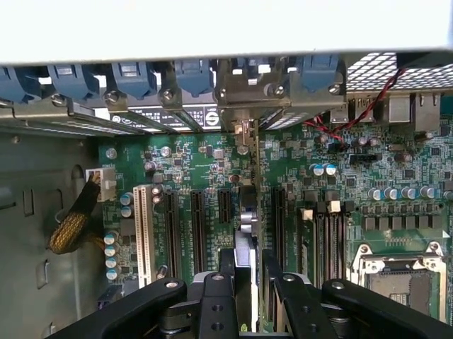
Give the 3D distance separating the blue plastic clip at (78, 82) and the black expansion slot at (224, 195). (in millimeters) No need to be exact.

139 mm

